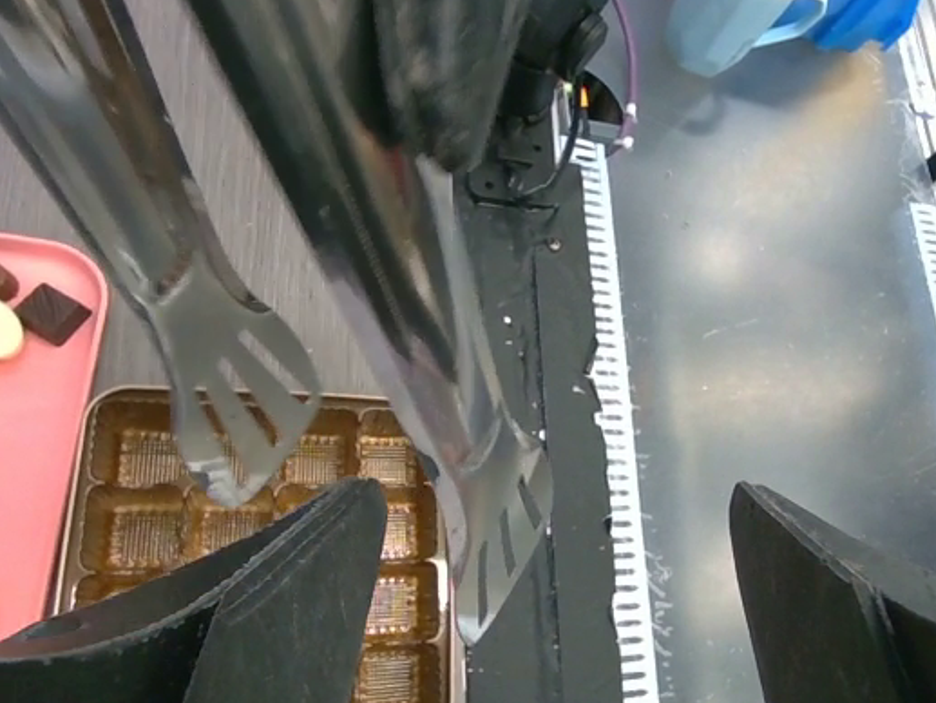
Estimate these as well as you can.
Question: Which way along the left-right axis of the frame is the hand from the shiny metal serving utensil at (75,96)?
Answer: right

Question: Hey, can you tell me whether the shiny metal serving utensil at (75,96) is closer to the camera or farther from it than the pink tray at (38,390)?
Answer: closer

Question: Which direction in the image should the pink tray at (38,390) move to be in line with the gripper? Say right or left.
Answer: right

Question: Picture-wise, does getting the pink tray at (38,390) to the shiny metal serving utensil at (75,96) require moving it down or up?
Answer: up

